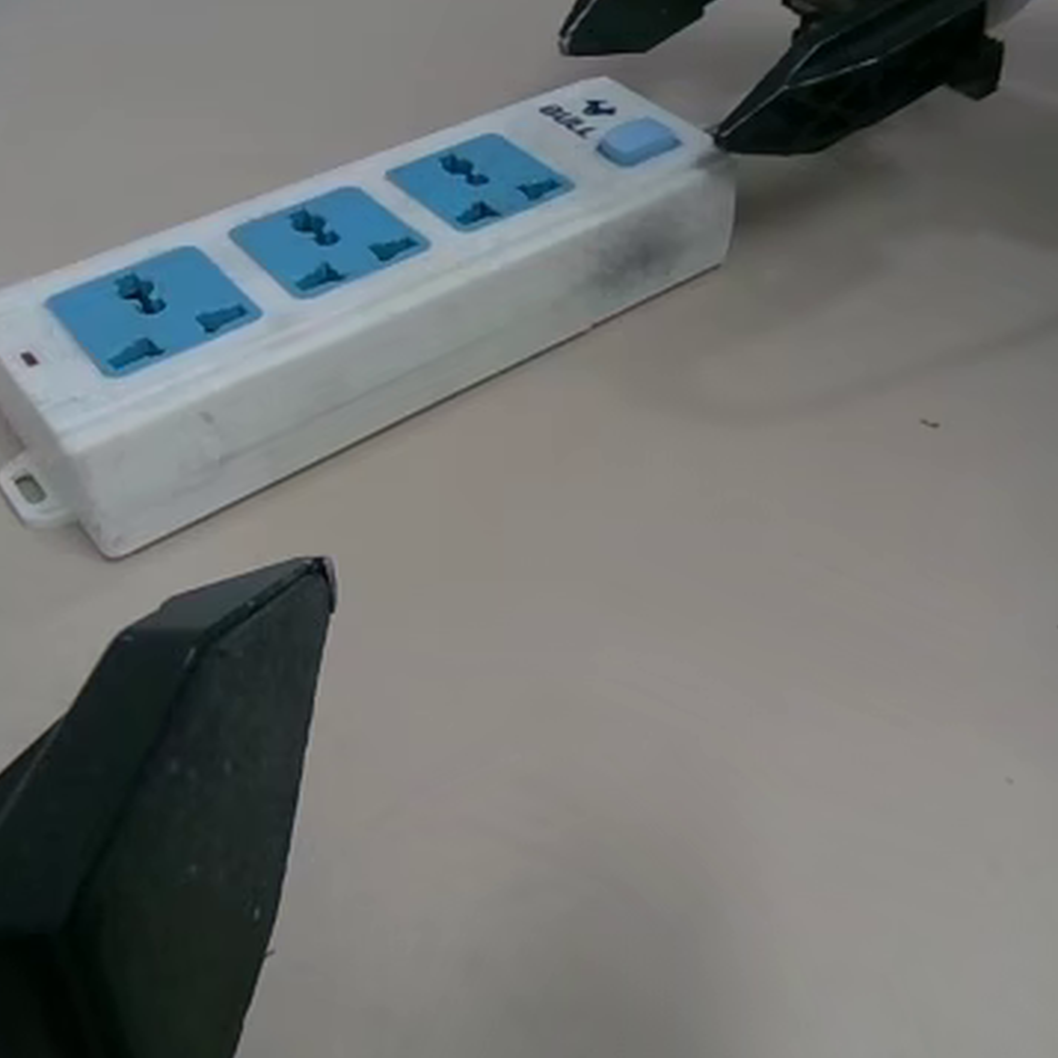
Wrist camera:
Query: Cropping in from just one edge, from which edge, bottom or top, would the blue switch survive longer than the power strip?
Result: Bottom.
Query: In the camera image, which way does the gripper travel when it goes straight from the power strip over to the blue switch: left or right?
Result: Right.
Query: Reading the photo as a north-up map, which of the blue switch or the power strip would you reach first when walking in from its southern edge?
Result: The power strip.
